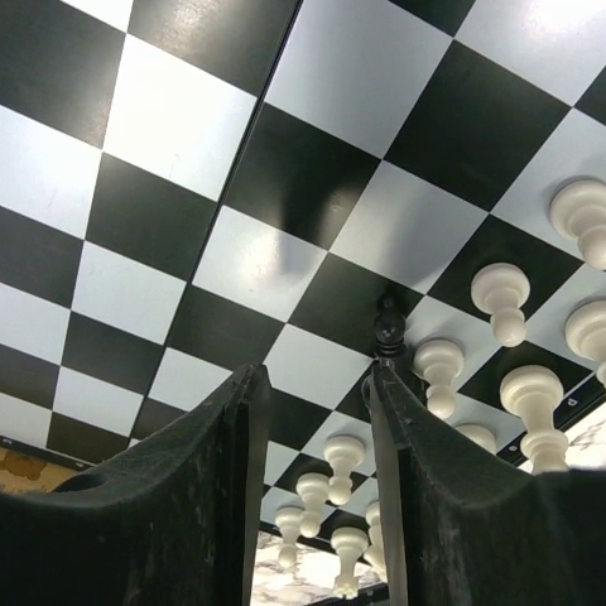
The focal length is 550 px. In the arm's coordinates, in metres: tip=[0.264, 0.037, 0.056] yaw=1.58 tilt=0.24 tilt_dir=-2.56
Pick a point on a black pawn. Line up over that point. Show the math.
Black pawn: pixel (389, 322)
Going straight down, the gripper lands at: (331, 313)
Error right in the image ≈ 0.018 m
Error up in the image ≈ 0.002 m
Image right, in the arm's axes = (cos(yaw), sin(yaw)) = (cos(1.58), sin(1.58)) = (-0.009, 1.000)
Image up, in the arm's axes = (-sin(yaw), cos(yaw)) = (-1.000, -0.009)
Move = error right · image right + error up · image up = 0.018 · (-0.009, 1.000) + 0.002 · (-1.000, -0.009) = (-0.002, 0.018) m
Goal = tip + move = (0.264, 0.037) + (-0.002, 0.018) = (0.262, 0.055) m
Distance to move = √((-0.002)² + 0.018²) = 0.018 m
Lined up before moving (within 0.02 m)? 0.018 < 0.02, so yes
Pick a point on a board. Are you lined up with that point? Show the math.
Board: pixel (178, 190)
Going straight down, the gripper lands at: (331, 313)
Error right in the image ≈ -0.041 m
Error up in the image ≈ 0.040 m
Image right, in the arm's axes = (cos(yaw), sin(yaw)) = (cos(1.58), sin(1.58)) = (-0.009, 1.000)
Image up, in the arm's axes = (-sin(yaw), cos(yaw)) = (-1.000, -0.009)
Move = error right · image right + error up · image up = -0.041 · (-0.009, 1.000) + 0.040 · (-1.000, -0.009) = (-0.040, -0.041) m
Goal = tip + move = (0.264, 0.037) + (-0.040, -0.041) = (0.224, -0.004) m
Distance to move = √((-0.040)² + (-0.041)²) = 0.057 m
Lined up (within 0.02 m)? 0.057 ≥ 0.02, so no
